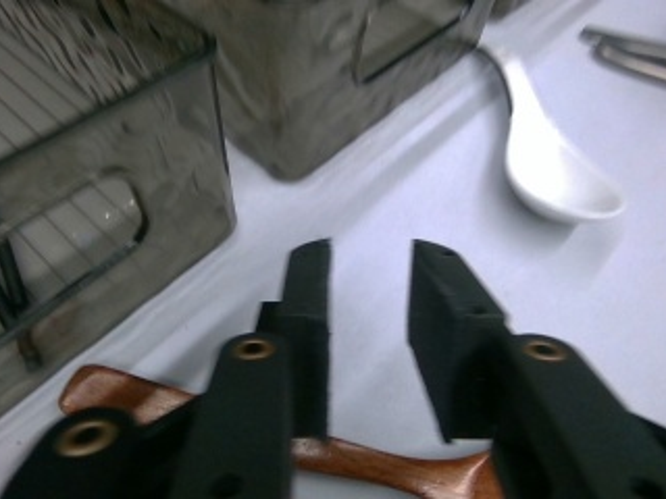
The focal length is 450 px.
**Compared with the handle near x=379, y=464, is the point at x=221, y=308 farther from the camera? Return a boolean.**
True

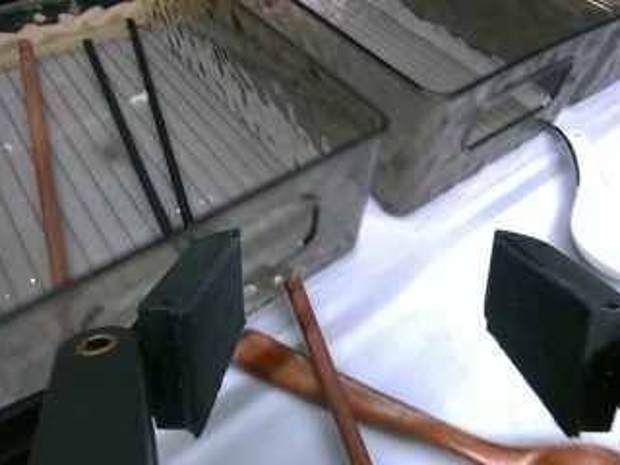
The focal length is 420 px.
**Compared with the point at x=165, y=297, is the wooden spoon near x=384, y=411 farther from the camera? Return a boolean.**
True

